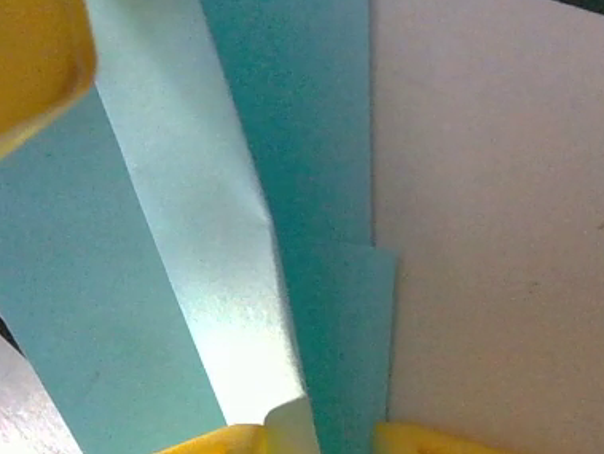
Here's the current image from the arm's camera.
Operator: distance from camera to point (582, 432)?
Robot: The camera is 7.7cm from point (582, 432).
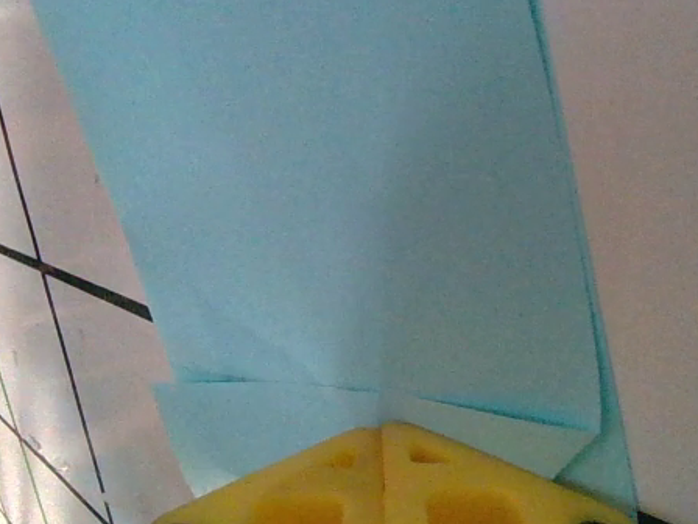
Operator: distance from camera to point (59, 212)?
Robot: The camera is 16.5cm from point (59, 212).
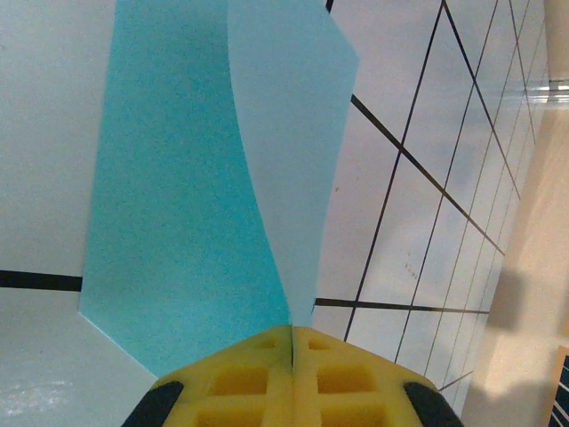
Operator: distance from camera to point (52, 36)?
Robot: The camera is 7.8cm from point (52, 36).
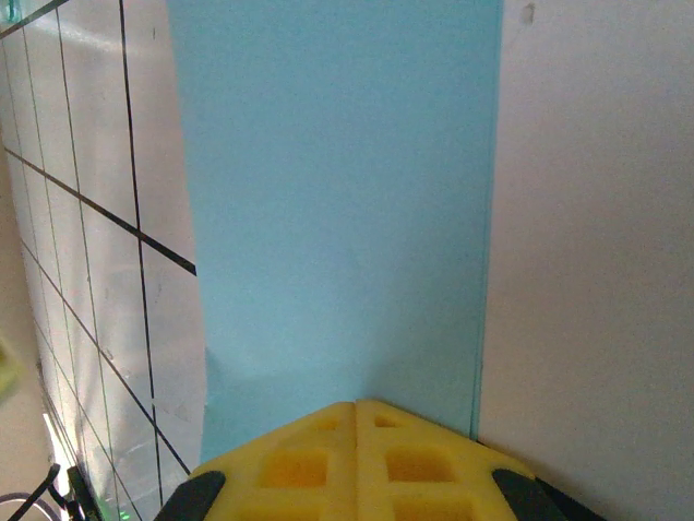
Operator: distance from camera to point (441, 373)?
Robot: The camera is 6.8cm from point (441, 373).
